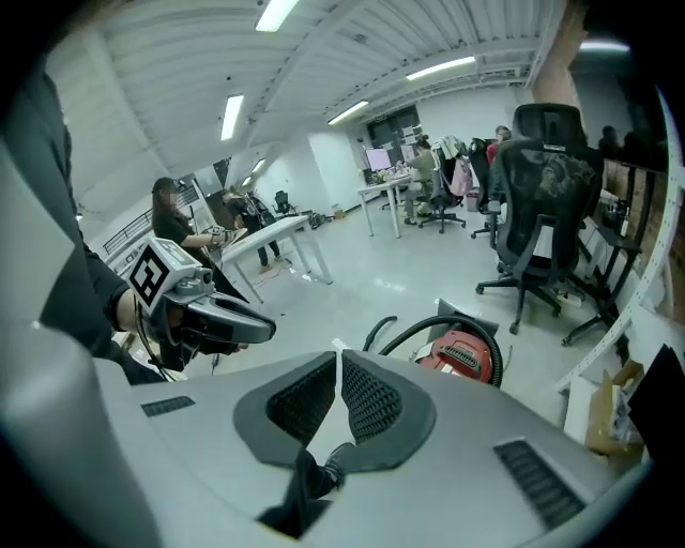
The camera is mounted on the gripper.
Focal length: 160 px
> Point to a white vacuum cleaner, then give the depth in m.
I don't see a white vacuum cleaner.
> Does the white table @ (282, 230) lie beyond 3 metres of the camera? (yes/no)
No.
> Check whether the camera can see a red vacuum cleaner. (yes/no)
Yes.
